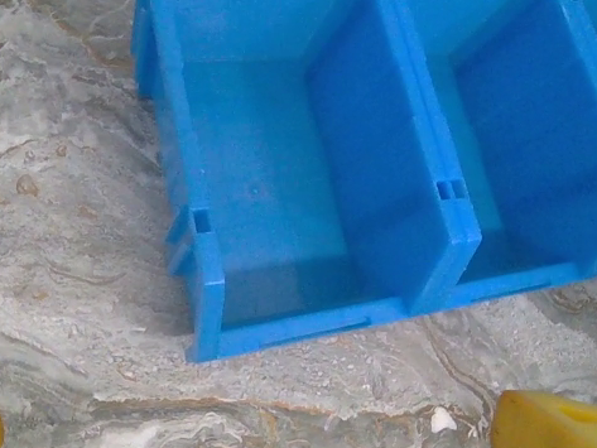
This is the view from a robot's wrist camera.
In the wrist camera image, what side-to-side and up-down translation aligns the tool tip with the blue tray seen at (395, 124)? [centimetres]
right: 9 / up: 0
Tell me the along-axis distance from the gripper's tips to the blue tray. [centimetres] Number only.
24
